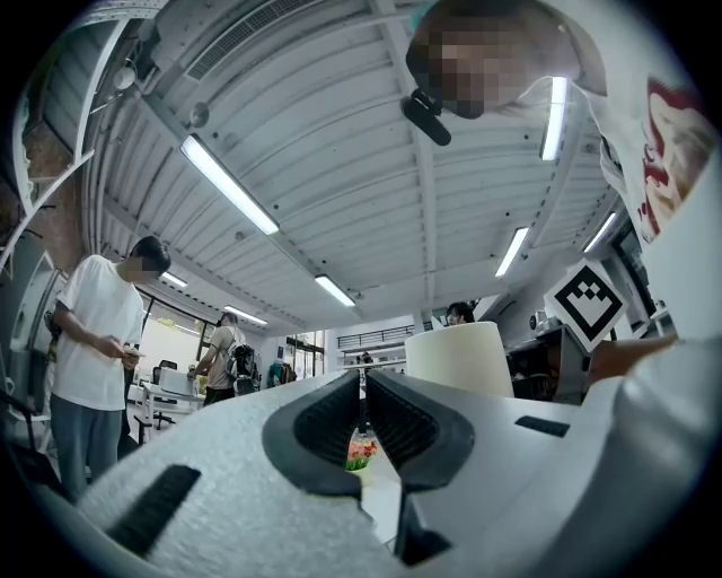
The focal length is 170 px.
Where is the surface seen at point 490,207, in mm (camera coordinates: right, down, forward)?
(1877, -1175, 2013)

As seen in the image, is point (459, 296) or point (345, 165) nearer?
point (345, 165)

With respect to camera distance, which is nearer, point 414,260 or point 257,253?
point 257,253

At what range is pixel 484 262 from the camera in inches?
123.77

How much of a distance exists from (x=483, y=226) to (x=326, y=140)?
100.87 inches

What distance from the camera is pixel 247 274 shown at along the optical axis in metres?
2.92

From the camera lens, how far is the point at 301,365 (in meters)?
6.21

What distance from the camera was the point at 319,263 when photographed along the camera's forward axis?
111.92 inches

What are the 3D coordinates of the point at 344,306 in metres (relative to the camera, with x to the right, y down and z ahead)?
(-0.456, 0.508, 4.433)

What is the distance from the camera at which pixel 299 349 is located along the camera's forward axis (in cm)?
633.9

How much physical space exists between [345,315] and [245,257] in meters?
3.18

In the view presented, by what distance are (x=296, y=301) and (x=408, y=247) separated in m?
2.93

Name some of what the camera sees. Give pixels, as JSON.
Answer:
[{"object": "cup", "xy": [457, 358]}]

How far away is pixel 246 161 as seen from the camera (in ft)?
4.27

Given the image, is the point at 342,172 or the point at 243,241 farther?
the point at 243,241

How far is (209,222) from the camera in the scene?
1810mm

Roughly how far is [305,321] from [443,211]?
4.76 meters

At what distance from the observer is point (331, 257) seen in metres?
2.75
